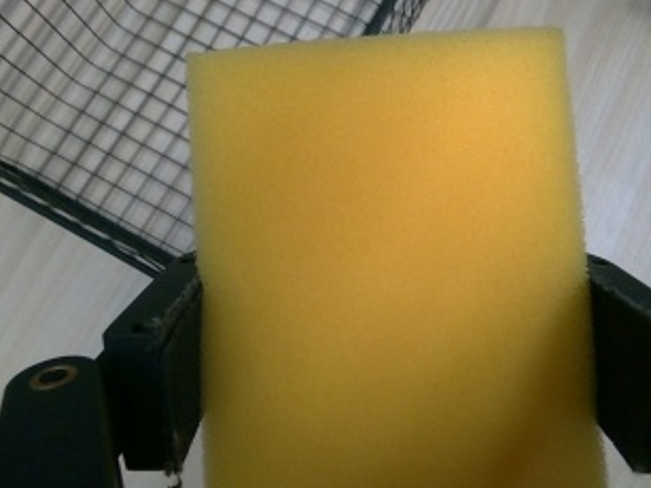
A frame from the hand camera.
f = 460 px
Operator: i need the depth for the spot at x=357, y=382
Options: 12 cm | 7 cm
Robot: 7 cm
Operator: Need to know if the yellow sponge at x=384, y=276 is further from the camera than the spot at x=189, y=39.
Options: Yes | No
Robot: No
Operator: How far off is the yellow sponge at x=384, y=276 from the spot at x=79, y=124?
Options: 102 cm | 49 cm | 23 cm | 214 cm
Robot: 23 cm
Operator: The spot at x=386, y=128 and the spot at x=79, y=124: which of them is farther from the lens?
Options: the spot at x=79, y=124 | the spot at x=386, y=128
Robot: the spot at x=79, y=124
